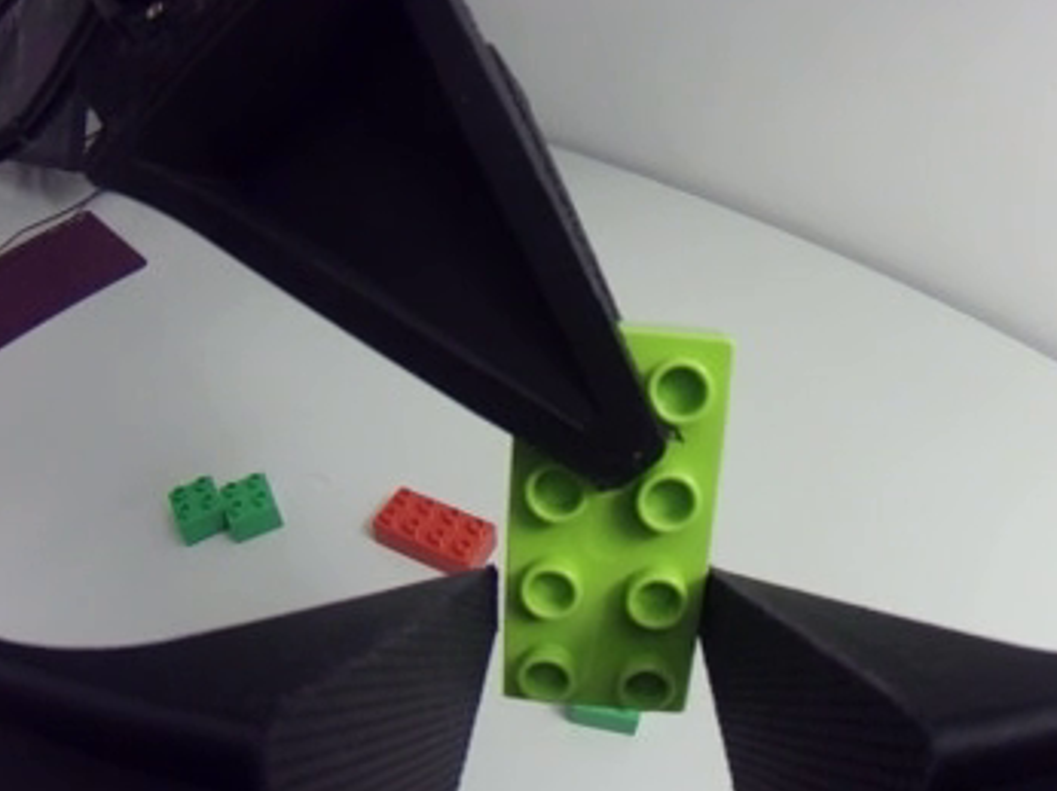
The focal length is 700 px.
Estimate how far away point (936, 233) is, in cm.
64.8
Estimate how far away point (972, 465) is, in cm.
47.3
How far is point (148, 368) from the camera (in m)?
0.477
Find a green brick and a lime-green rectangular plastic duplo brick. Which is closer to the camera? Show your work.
Green brick: at (248, 496), depth ≈ 36.8 cm
Lime-green rectangular plastic duplo brick: at (609, 545), depth ≈ 10.2 cm
Compare the depths: 10.2 < 36.8
Closer: lime-green rectangular plastic duplo brick
